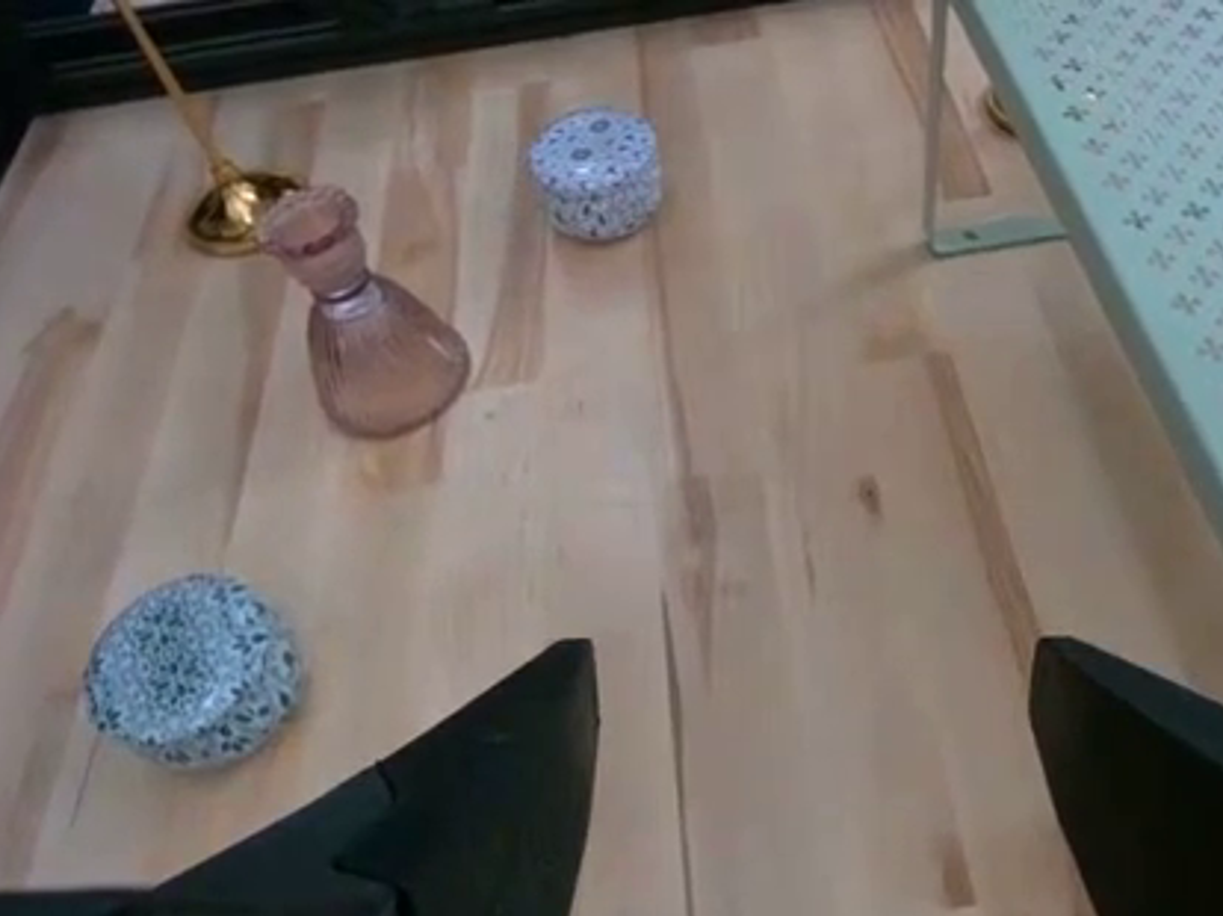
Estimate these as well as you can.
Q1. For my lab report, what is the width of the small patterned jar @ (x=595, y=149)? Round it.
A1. about 6 centimeters

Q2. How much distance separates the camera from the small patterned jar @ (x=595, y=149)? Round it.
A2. about 45 centimeters

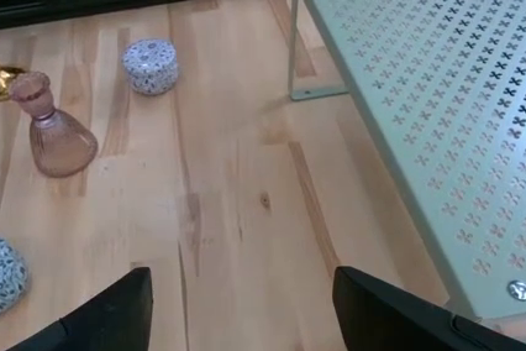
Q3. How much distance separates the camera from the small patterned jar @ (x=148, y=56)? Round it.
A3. about 44 centimeters

